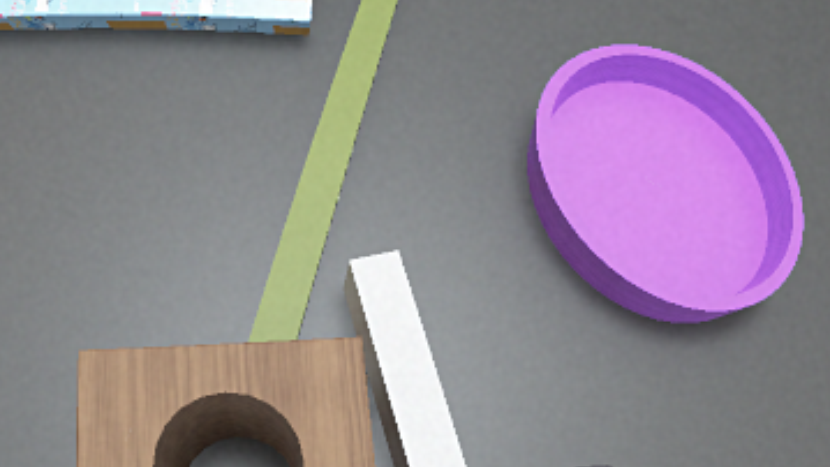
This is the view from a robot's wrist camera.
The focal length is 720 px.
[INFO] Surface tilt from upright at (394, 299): 90°
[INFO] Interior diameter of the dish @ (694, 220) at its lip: 91 millimeters
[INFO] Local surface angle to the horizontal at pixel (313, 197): 0°
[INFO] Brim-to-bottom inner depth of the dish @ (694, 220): 13 millimeters
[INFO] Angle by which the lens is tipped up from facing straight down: 29°
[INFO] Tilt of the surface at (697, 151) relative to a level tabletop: 0°
